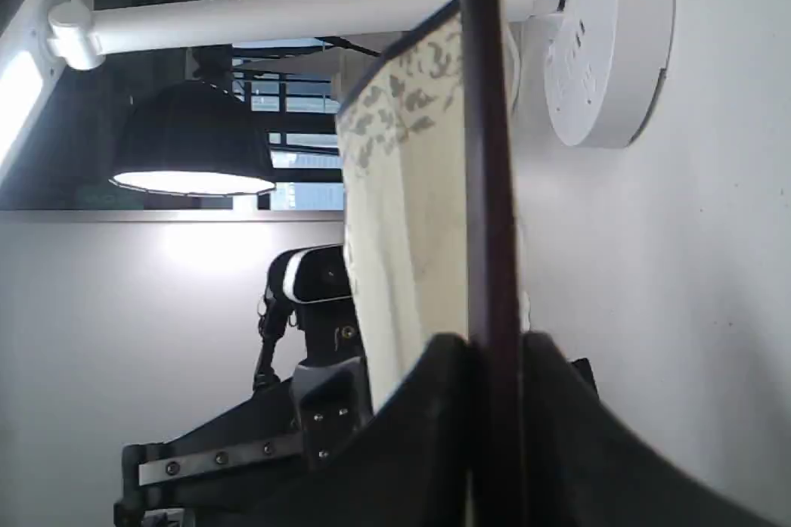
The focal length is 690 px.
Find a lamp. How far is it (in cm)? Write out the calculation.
Position in the image: (191, 153)
Edges: (192, 81), (192, 195)
Size in the image = 195 - 81 = 114 px
True size ~ 59.6 cm
Distance from the camera = focal length * true size / size in the image = 690 * 59.6 / 114 = 360.7 cm
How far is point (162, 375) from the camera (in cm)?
378.9
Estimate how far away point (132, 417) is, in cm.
368.2
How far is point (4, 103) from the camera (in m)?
0.320
